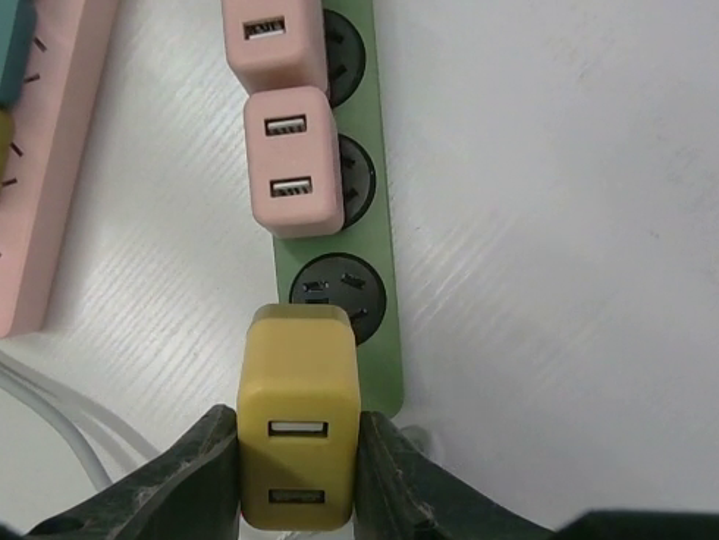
A ruler laid along the yellow USB plug at (300, 385) would read about 5.4 cm.
Side to side, the width of the yellow USB plug at (300, 385) is about 2.5 cm.
